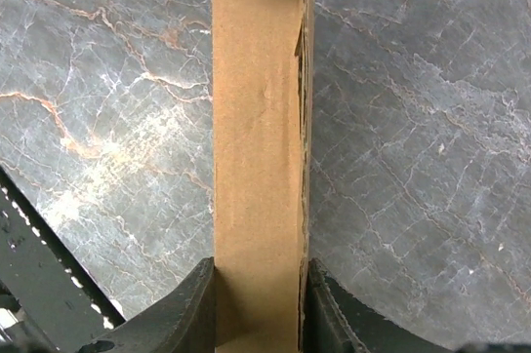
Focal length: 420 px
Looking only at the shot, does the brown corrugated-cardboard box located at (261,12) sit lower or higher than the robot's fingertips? Higher.
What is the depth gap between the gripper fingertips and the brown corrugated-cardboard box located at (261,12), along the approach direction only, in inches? 1.9 in.
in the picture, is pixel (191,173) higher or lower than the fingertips Higher.
